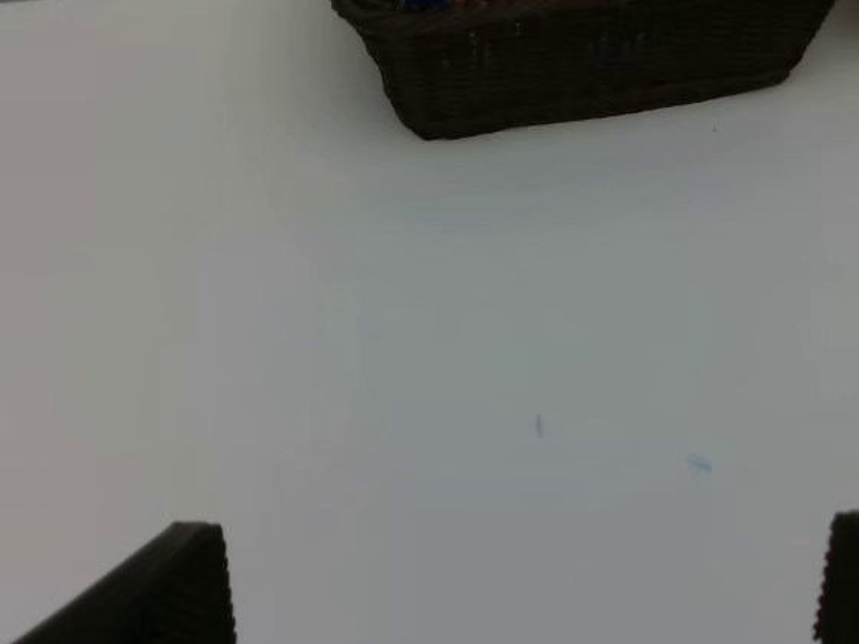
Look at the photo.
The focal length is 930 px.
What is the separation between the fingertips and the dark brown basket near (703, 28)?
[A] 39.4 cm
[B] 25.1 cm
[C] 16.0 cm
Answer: A
